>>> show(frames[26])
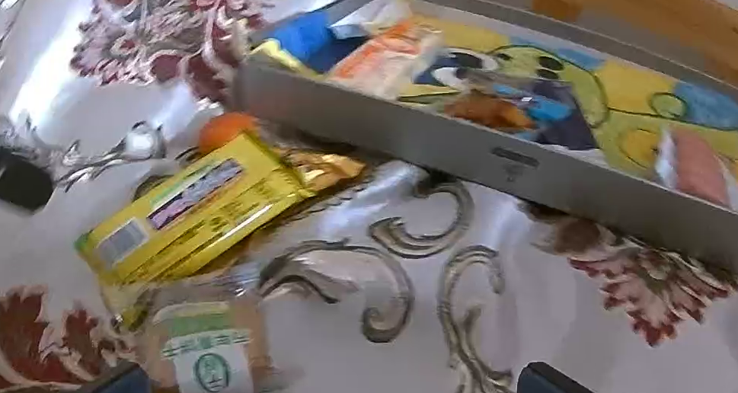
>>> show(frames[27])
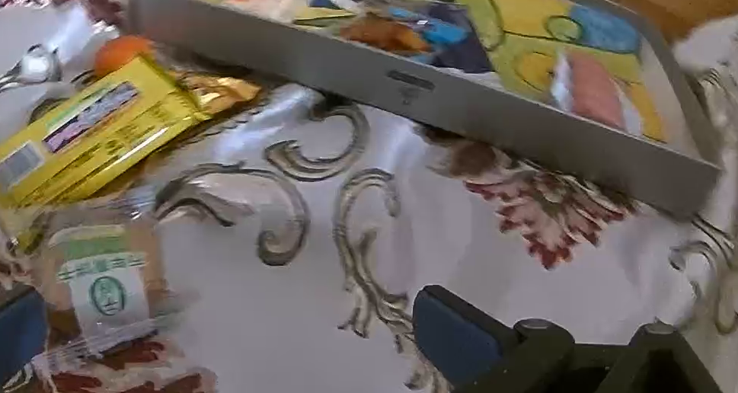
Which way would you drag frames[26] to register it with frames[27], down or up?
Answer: up
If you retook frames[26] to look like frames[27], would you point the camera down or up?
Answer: down
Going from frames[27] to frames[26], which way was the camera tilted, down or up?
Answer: up
